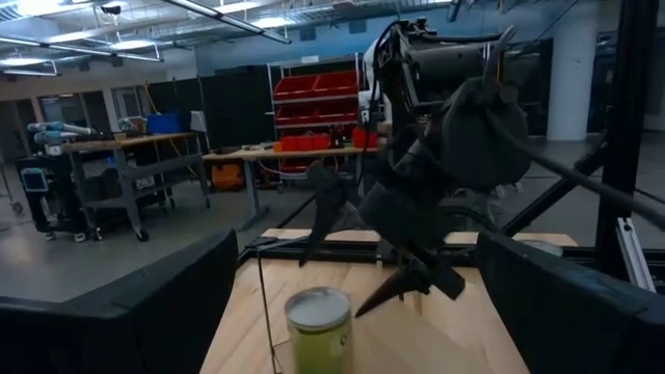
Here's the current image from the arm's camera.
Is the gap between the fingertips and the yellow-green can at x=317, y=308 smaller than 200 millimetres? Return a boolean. false
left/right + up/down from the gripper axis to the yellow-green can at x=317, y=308 28 millimetres to the left, 173 millimetres down
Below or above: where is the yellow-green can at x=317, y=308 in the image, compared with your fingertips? below
